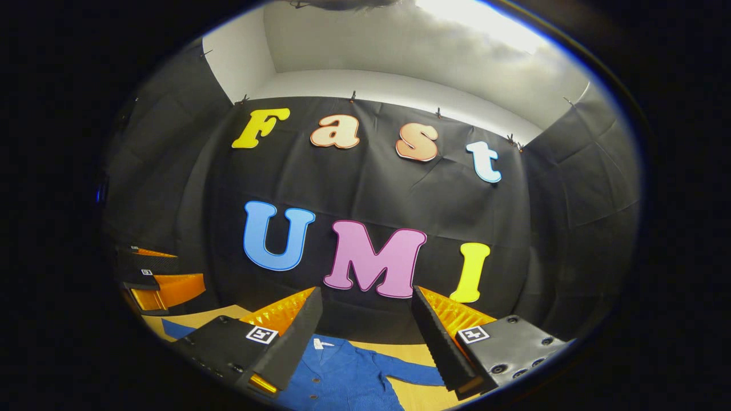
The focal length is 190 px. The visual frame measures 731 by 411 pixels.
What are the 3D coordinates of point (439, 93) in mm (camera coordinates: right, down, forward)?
(691, -1248, 1298)

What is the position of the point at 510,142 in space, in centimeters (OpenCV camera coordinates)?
(108.0, -56.9, 95.9)

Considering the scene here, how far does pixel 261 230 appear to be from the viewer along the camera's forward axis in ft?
2.309

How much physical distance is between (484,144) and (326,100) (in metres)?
1.038

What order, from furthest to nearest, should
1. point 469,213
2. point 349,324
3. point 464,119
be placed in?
point 464,119 → point 469,213 → point 349,324

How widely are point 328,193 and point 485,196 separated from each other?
0.783m

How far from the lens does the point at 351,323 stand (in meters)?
0.637

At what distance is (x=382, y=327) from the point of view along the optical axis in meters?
0.635

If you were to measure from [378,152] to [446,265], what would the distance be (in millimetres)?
666

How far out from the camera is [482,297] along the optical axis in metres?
0.663

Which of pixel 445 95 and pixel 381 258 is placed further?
pixel 445 95

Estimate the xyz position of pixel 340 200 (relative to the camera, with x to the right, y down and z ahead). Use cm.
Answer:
(-10.9, -4.8, 76.8)

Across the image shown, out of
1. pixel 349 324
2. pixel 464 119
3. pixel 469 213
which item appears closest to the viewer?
pixel 349 324

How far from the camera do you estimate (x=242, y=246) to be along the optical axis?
681 millimetres

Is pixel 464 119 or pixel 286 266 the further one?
pixel 464 119

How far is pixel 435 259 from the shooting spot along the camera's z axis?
712 mm

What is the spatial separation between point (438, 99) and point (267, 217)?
5.508 ft

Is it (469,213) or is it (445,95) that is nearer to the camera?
(469,213)

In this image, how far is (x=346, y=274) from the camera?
2.249 feet

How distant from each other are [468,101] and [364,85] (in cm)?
104.6

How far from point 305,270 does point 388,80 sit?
1.808m

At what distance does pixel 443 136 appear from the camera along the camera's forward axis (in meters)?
0.922

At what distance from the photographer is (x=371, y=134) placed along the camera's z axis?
0.865m
